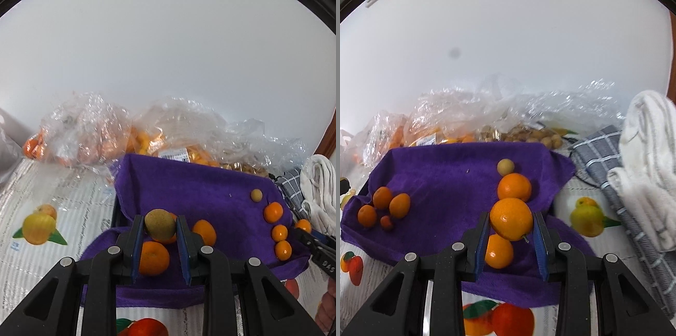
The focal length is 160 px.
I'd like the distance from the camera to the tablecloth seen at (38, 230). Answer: About 5.7in.
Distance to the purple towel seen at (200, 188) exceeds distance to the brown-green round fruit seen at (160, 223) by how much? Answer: Estimated 6.8in.
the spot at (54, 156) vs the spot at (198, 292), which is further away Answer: The farther one is the spot at (54, 156).
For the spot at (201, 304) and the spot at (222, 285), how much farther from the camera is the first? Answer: Approximately 3.3in.
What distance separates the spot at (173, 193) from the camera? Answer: Somewhere near 10.1in.
